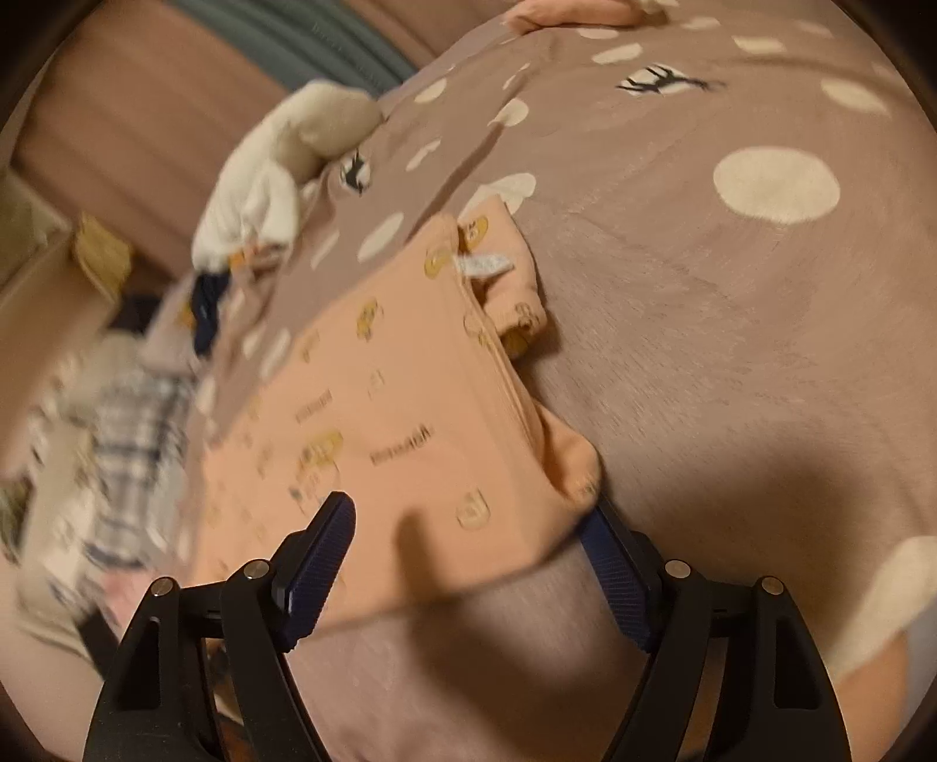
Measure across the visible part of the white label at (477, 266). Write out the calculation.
Physical span ≈ 2.6 cm
Endpoints: (456, 268), (513, 264)
Apparent span = √((513 − 456)² + (268 − 264)²) = 57 px
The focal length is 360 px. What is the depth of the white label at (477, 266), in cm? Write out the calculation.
Depth = focal length × physical span / apparent span = 360 × 2.6 / 57 = 16.4 cm
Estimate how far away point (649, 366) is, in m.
0.109
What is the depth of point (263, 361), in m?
0.405
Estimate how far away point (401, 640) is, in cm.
11.5
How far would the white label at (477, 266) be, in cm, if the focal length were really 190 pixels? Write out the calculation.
Depth = focal length × physical span / apparent span = 190 × 2.6 / 57 = 8.7 cm
